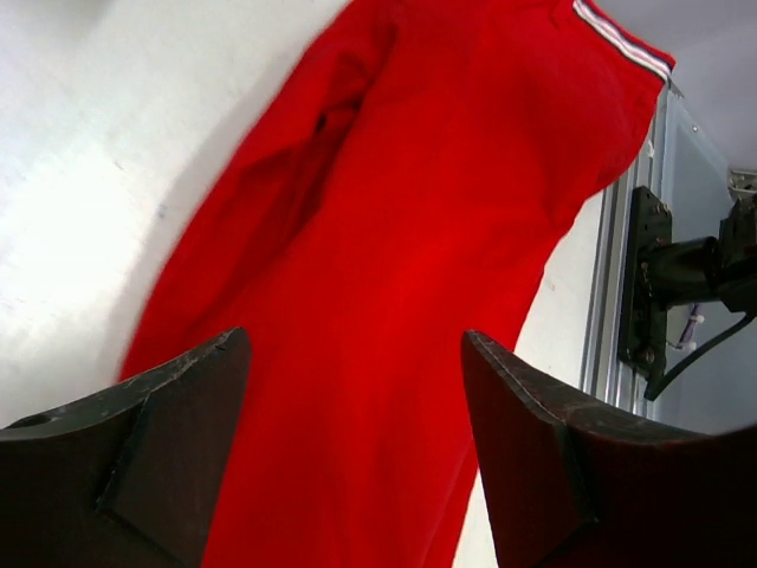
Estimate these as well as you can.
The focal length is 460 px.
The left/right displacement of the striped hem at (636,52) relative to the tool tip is ten inches right.
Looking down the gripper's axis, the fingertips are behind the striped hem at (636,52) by fourteen inches.
